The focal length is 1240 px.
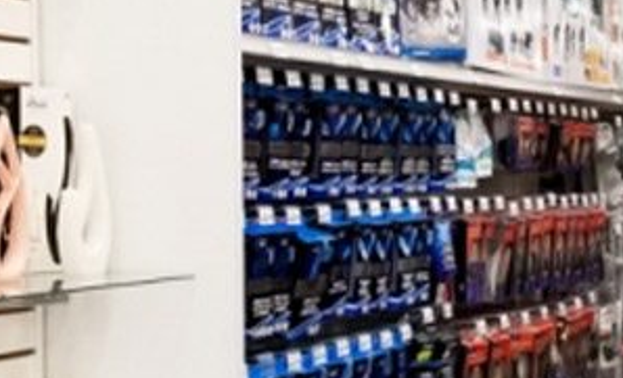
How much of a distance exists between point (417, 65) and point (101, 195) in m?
0.84

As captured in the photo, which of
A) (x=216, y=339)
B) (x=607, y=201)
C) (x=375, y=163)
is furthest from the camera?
(x=607, y=201)

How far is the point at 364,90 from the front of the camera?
277cm

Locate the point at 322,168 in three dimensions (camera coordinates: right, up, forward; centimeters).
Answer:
(3, 4, 258)

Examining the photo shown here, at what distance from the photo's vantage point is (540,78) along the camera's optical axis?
3.40 meters

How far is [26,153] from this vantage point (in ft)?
7.26

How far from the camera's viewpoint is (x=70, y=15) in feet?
7.84

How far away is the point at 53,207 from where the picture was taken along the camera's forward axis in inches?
87.6

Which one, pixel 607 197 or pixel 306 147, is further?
pixel 607 197

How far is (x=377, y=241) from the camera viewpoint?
2705 mm

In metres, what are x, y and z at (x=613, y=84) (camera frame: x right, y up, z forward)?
(0.98, 0.34, 3.96)

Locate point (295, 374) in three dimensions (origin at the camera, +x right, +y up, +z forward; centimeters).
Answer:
(-3, -36, 242)

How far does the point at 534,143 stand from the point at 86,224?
1855mm

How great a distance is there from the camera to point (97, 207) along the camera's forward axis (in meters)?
2.26

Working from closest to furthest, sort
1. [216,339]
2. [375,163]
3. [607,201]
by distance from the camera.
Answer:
[216,339] → [375,163] → [607,201]

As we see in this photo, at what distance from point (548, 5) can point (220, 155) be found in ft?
5.45

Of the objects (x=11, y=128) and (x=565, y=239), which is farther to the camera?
(x=565, y=239)

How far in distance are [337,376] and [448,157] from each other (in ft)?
2.44

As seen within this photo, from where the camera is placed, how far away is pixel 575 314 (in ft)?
12.2

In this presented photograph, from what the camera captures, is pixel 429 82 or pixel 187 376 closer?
pixel 187 376

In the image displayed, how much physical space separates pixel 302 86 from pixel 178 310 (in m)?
0.57

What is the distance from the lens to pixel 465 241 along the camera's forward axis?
316 centimetres

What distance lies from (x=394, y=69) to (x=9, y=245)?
0.95 m
